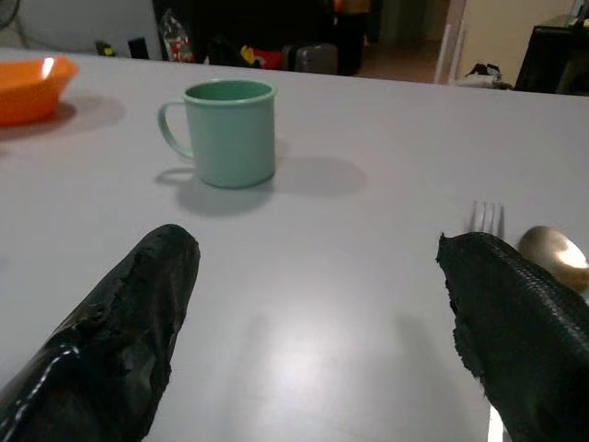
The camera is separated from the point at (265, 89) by thirty-five centimetres.
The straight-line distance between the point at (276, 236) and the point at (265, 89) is fifteen centimetres.
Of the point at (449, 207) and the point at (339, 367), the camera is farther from the point at (449, 207).
